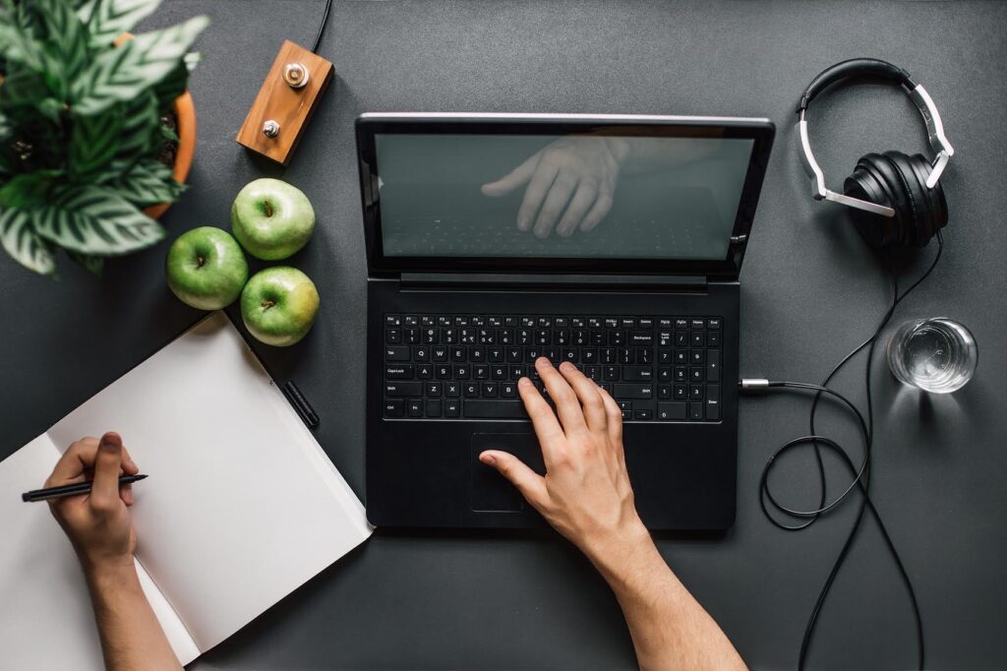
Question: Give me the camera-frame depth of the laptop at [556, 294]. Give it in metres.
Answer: 0.928 m

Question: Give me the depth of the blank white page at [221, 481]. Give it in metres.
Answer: 0.928 m

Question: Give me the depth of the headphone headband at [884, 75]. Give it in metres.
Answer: 0.954 m

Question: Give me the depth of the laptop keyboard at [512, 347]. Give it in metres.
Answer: 0.926 m

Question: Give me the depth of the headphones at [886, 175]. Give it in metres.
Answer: 0.916 m

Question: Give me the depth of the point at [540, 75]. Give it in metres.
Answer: 0.956 m

